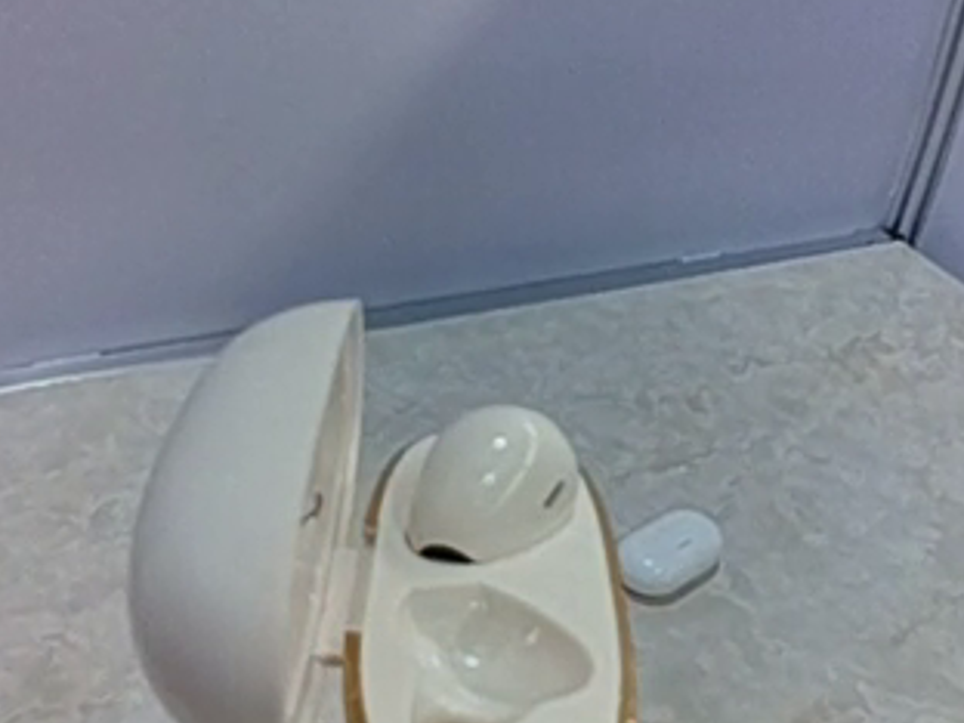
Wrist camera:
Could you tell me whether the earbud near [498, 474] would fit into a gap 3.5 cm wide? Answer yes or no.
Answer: Yes
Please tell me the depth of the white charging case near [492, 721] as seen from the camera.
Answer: The depth is 7 cm.
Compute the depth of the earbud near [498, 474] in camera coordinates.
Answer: Roughly 9 cm from the viewpoint.
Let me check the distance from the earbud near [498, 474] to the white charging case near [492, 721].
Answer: ~2 cm
